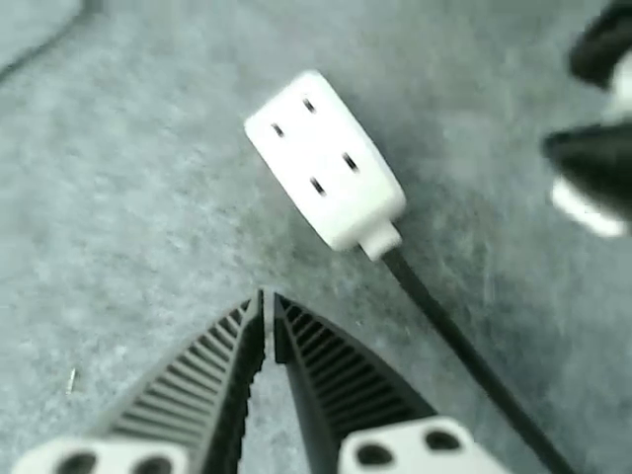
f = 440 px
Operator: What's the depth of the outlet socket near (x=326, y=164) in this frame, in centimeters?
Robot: In camera coordinates, the outlet socket near (x=326, y=164) has a depth of 13.5 centimeters.
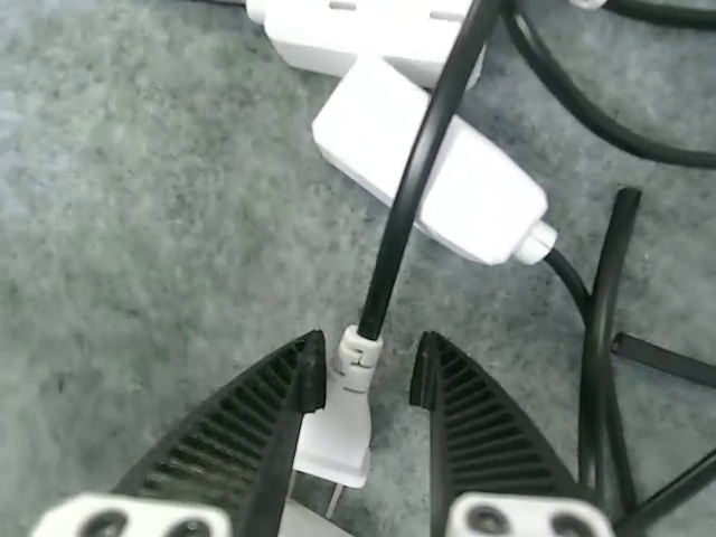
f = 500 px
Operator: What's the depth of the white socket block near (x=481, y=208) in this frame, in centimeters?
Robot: In camera coordinates, the white socket block near (x=481, y=208) has a depth of 10.3 centimeters.
